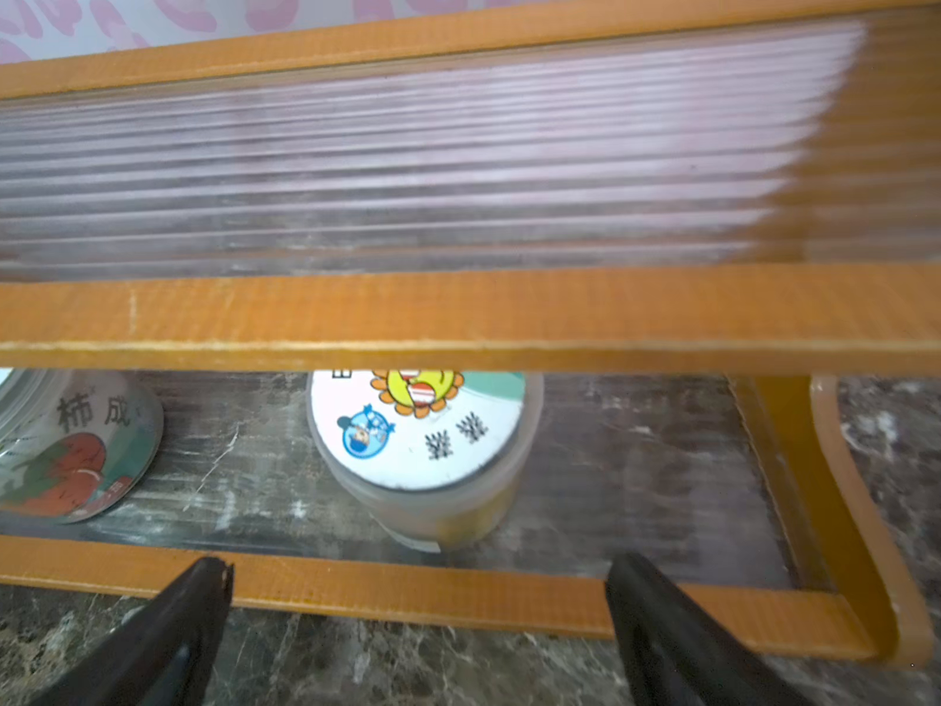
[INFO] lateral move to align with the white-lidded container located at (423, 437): Right 2 mm.
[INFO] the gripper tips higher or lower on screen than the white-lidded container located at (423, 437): Lower.
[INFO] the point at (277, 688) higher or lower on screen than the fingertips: Lower.
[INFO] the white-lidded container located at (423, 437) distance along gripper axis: 42 mm.
